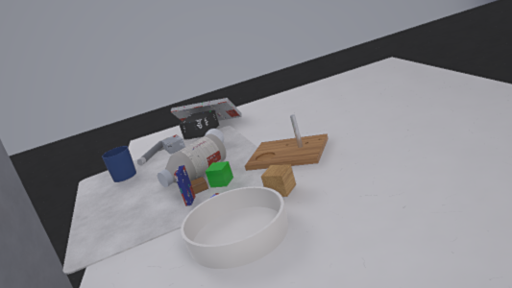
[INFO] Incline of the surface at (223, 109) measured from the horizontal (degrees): 49°
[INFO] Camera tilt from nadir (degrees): 70°
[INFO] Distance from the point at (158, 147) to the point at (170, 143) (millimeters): 58 millimeters
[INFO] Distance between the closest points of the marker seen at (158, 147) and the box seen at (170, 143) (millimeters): 9 millimeters
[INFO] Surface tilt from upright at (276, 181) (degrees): 0°
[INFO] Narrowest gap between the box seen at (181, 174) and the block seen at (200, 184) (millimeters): 8 millimeters
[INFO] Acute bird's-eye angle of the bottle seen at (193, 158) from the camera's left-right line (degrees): 48°
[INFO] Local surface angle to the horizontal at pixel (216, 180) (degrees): 90°
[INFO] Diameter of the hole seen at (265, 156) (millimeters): 37 millimeters
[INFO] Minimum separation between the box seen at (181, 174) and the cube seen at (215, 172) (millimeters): 33 millimeters
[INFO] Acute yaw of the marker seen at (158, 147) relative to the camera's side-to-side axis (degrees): 74°
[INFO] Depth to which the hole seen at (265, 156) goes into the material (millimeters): 4 millimeters
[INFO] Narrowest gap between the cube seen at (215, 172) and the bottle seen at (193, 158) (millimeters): 27 millimeters
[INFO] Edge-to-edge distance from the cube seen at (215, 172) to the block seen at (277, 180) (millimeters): 93 millimeters
